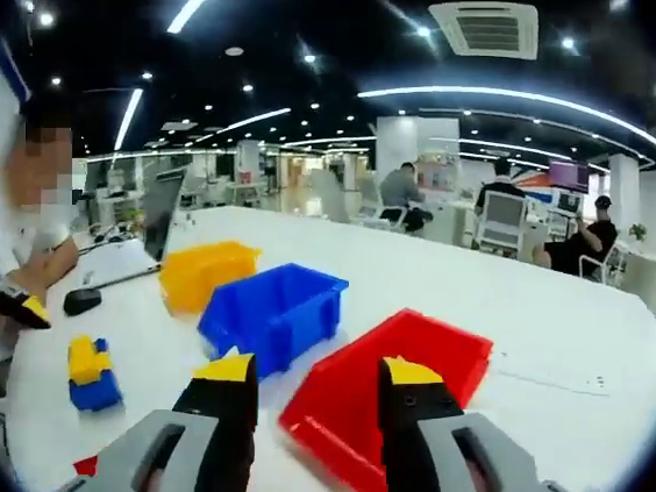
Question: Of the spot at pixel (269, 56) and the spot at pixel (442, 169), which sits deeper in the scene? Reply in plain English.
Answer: It's the spot at pixel (442, 169).

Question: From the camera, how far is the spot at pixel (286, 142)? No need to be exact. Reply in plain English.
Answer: Somewhere near 519 centimetres.

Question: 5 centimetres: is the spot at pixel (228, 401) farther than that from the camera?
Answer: yes

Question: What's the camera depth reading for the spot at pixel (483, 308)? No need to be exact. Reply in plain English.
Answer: Roughly 39 centimetres.

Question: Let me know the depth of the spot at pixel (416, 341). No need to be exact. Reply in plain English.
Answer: About 23 centimetres from the camera.

